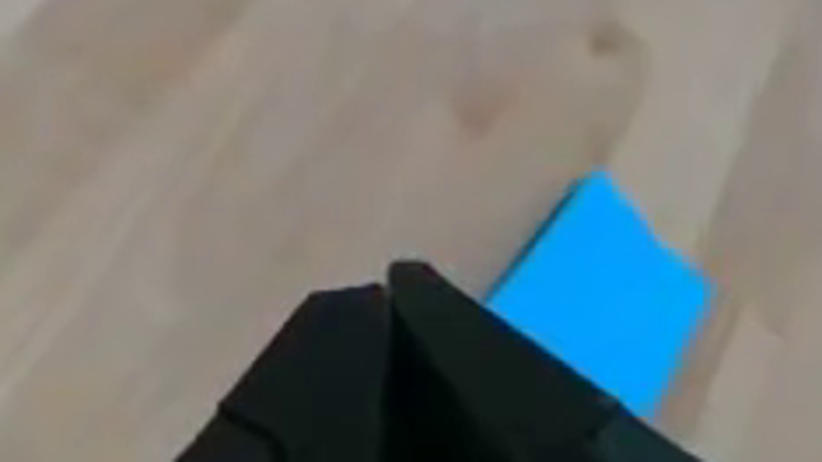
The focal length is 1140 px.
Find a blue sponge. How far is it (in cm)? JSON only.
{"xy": [599, 292], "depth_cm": 37.6}
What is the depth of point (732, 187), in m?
0.448
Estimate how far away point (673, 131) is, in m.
0.447
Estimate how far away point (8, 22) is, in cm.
34.1
